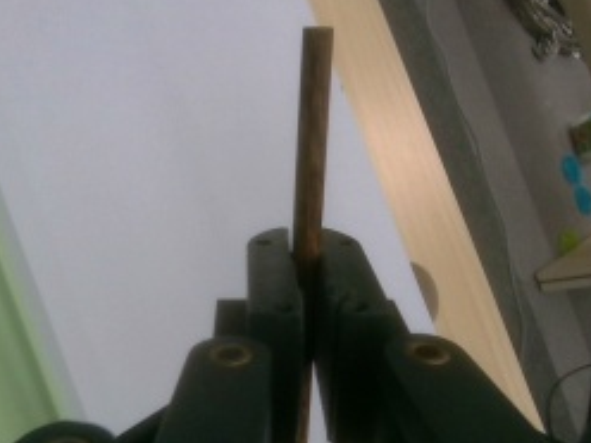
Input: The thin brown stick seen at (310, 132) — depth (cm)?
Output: 9.1 cm
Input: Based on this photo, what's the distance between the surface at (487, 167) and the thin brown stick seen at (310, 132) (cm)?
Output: 97.1 cm
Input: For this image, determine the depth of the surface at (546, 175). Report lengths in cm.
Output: 110.4 cm
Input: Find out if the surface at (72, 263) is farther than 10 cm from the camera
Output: yes
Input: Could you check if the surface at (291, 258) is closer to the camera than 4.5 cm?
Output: no
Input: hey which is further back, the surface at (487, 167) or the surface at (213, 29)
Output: the surface at (487, 167)
